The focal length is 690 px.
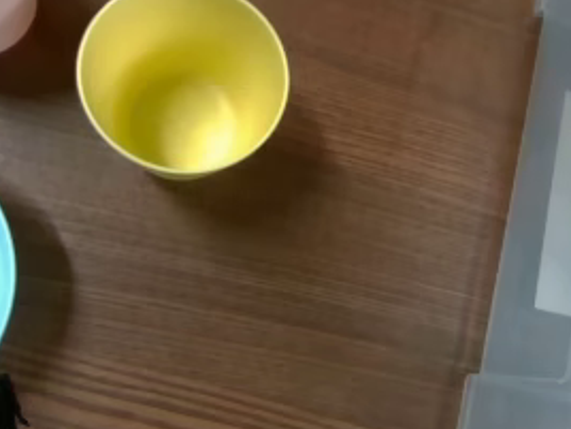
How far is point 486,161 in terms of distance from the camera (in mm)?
364

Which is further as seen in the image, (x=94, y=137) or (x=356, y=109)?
(x=356, y=109)

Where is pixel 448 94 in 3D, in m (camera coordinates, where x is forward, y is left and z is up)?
(0.364, -0.088, 0.064)

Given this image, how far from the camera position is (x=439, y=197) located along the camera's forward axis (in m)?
0.357

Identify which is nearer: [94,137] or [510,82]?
[94,137]

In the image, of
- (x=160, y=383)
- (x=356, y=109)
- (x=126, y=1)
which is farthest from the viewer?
(x=356, y=109)

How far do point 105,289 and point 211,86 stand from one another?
0.349ft

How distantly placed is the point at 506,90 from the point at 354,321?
151mm

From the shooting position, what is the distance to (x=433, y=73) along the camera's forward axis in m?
0.364

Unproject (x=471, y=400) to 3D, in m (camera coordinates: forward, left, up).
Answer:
(0.341, -0.093, -0.091)

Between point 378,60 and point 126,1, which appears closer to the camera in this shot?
point 126,1

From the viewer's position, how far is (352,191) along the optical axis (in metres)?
0.350

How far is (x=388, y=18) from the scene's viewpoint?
364 mm

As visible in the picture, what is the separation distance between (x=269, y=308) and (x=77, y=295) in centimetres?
8.7

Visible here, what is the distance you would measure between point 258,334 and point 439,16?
0.194 metres

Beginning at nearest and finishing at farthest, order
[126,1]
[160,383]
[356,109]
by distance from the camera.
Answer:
[126,1] → [160,383] → [356,109]

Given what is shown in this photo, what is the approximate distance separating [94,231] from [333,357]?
127 millimetres

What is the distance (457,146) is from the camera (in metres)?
0.362

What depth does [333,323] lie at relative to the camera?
0.341 meters

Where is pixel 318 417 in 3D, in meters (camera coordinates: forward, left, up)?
(0.336, -0.017, -0.095)

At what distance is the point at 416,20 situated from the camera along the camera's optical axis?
366 millimetres

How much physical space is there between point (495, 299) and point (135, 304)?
177 millimetres

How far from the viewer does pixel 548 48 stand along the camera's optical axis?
0.353m
